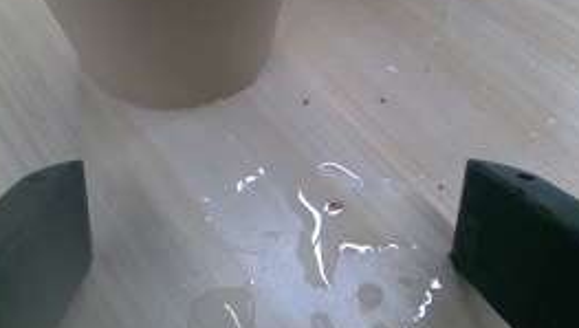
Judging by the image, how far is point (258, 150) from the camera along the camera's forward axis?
0.115 m

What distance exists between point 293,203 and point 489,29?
7.9cm

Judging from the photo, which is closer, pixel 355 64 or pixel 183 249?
pixel 183 249

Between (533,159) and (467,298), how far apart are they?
1.57 inches

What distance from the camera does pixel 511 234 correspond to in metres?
0.080

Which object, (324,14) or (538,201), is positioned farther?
(324,14)

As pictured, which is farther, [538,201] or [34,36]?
[34,36]

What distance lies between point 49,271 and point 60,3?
5.3 centimetres

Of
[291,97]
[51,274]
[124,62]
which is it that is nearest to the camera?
[51,274]

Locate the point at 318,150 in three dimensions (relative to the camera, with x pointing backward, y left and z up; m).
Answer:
(-0.116, -0.006, 0.003)

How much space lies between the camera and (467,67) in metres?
0.133

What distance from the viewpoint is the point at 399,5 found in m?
0.143

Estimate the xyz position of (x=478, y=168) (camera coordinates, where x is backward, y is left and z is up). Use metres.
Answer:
(-0.087, -0.032, -0.001)

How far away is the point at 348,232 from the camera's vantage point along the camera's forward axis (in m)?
0.107

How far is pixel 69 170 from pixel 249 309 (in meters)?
0.045

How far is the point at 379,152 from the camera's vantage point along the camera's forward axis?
0.118m

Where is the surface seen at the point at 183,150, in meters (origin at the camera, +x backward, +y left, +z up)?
(-0.113, 0.025, 0.003)

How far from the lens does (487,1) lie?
0.146 meters

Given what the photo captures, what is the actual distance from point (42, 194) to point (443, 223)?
0.272ft

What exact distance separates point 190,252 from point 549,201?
66mm

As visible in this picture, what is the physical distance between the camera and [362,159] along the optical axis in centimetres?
11.6

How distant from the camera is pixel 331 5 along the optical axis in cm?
14.0

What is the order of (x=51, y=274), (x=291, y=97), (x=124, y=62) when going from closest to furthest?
(x=51, y=274)
(x=124, y=62)
(x=291, y=97)
